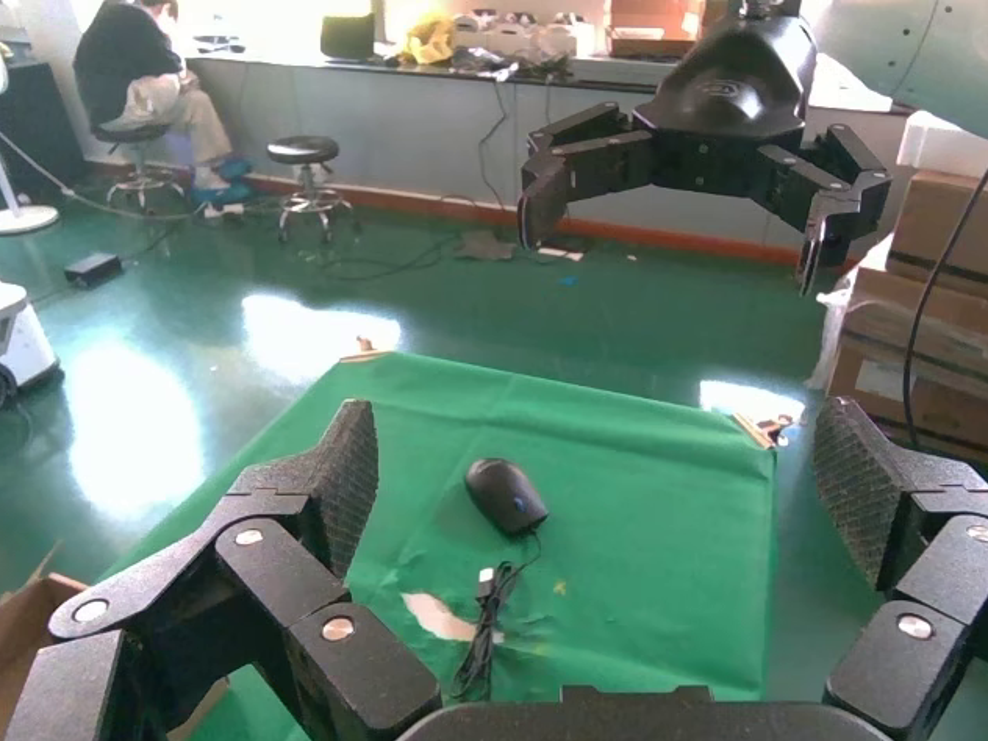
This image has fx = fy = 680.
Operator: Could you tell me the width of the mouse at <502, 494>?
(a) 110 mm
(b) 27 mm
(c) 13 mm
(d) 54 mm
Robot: d
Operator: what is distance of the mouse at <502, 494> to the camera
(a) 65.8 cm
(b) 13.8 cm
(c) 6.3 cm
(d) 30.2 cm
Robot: a
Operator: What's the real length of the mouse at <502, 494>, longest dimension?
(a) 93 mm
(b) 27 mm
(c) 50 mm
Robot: a
